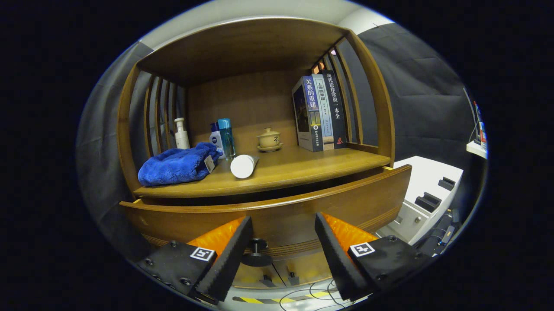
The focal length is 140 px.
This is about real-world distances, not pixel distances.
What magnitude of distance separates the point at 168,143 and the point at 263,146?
1.081ft

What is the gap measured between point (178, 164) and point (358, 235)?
291 millimetres

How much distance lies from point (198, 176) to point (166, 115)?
12.43 inches

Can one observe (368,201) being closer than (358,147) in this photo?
Yes

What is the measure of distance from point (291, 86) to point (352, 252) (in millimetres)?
613

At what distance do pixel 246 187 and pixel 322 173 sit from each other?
0.118 m

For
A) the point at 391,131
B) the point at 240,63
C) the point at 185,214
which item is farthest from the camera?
the point at 240,63

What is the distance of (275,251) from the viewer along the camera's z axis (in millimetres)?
145

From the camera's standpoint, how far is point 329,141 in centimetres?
37.6

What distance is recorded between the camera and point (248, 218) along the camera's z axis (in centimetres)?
12.9

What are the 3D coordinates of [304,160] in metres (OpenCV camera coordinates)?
(0.052, -0.002, 0.303)

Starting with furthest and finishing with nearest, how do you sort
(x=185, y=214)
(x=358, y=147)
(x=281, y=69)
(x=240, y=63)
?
(x=281, y=69)
(x=240, y=63)
(x=358, y=147)
(x=185, y=214)

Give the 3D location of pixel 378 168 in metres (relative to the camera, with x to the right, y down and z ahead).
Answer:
(0.190, 0.016, 0.230)

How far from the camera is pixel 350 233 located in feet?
0.299

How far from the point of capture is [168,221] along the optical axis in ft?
0.406

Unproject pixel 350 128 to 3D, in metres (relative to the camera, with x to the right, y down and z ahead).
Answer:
(0.192, -0.105, 0.347)

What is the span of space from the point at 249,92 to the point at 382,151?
20.33 inches

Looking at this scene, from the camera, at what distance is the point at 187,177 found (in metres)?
0.219

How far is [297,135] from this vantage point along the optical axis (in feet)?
1.836

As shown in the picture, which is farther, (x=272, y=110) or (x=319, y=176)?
(x=272, y=110)

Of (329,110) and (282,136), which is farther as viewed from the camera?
(282,136)

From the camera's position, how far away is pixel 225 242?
0.281 ft

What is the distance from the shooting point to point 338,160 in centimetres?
26.7
